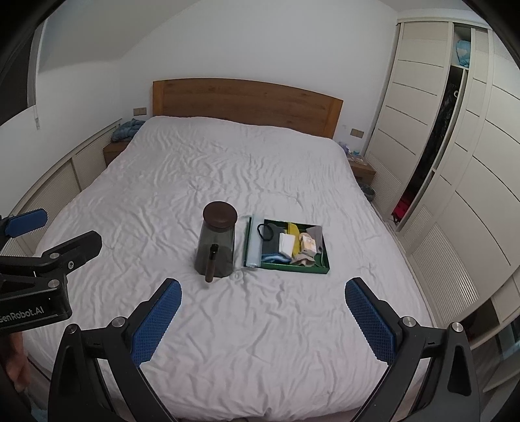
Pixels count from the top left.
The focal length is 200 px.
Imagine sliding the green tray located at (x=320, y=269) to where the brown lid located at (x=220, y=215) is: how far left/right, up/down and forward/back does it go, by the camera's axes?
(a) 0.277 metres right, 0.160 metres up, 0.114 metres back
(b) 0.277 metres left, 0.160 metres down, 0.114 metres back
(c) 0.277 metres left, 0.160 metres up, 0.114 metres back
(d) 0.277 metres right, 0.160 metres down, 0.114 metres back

(c) 0.277 metres left, 0.160 metres up, 0.114 metres back

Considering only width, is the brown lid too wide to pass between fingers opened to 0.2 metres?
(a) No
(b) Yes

(a) No

